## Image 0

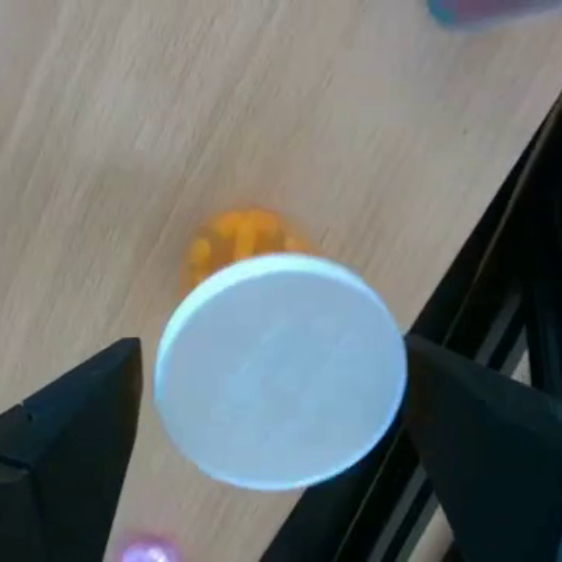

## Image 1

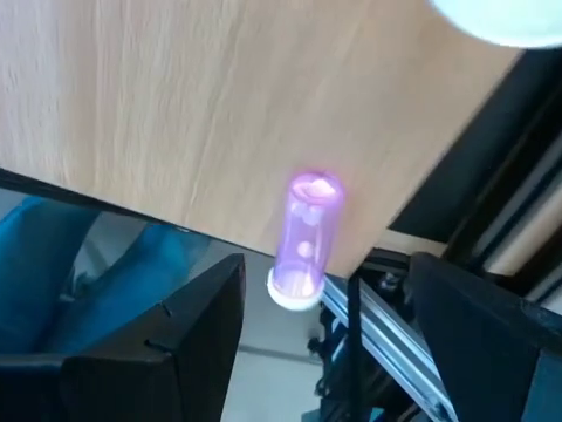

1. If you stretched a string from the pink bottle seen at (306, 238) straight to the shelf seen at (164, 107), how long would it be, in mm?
It comes to 80 millimetres.
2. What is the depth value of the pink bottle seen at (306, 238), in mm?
172 millimetres.
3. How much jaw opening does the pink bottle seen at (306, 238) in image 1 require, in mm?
Around 23 millimetres across.
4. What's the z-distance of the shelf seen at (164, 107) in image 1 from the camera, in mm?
147 millimetres, roughly.
